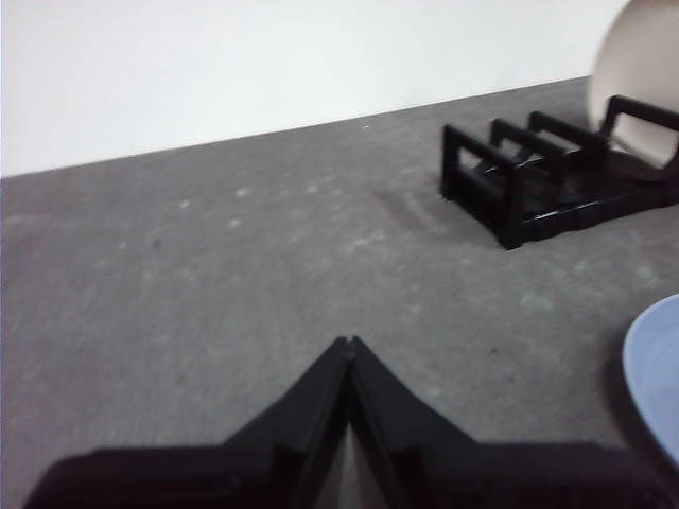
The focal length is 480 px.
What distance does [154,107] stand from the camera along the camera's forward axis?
0.670 m

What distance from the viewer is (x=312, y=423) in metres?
0.085

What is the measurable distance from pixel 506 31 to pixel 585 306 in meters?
0.589

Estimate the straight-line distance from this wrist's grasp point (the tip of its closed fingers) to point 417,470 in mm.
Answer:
68

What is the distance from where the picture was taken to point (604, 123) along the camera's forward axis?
1.651 ft

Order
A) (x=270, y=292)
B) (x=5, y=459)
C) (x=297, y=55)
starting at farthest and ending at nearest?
(x=297, y=55), (x=270, y=292), (x=5, y=459)

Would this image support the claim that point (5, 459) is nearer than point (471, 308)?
Yes

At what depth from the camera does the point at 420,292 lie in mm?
374

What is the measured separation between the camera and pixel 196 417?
289mm

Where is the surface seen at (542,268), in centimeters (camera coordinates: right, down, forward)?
(15.6, 1.1, 38.7)

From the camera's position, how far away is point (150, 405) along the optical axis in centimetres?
29.9

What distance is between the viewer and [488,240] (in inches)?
16.94

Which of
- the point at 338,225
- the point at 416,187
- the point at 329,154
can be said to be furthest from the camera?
the point at 329,154

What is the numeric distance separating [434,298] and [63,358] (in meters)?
0.271

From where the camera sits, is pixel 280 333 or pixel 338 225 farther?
pixel 338 225

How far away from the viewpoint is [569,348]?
12.30 inches

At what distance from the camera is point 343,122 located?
74.9 centimetres

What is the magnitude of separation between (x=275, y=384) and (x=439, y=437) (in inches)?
9.46

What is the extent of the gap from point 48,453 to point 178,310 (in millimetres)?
131

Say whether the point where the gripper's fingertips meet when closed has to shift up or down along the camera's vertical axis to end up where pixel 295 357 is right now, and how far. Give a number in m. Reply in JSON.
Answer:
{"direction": "down", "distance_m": 0.040}

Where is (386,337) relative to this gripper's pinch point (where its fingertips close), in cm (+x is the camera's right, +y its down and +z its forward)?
(2.6, 2.8, 21.0)

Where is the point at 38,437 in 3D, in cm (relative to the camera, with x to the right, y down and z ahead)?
(-18.2, 10.8, 28.5)

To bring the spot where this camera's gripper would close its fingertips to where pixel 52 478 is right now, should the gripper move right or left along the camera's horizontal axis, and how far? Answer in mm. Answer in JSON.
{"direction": "left", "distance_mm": 34}

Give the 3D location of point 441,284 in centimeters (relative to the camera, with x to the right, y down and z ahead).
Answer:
(7.4, 2.3, 37.9)

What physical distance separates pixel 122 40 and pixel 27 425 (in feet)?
1.666

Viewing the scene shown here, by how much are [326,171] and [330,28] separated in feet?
0.787

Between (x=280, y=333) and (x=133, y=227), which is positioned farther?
(x=133, y=227)
